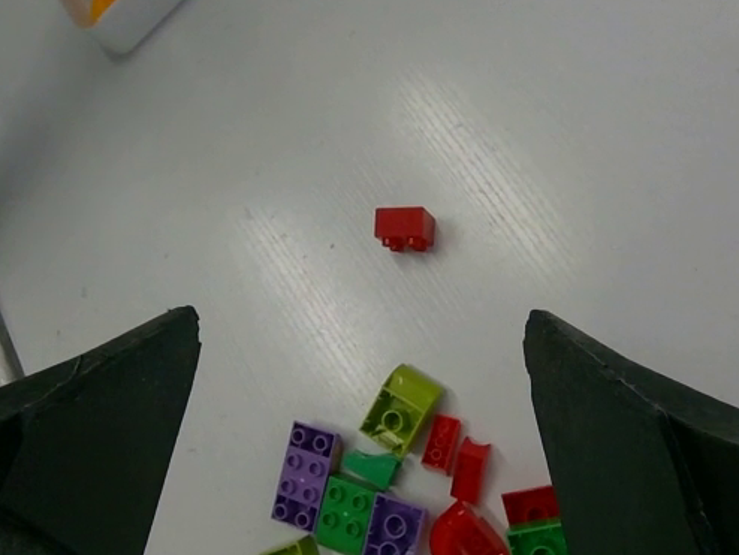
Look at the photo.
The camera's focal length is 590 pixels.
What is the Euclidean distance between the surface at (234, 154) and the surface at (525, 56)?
0.228 metres
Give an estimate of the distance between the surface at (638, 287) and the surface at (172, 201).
0.346 metres
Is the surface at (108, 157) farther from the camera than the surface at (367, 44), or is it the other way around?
the surface at (108, 157)
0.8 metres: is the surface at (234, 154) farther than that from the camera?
no
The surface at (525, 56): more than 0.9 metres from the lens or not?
no
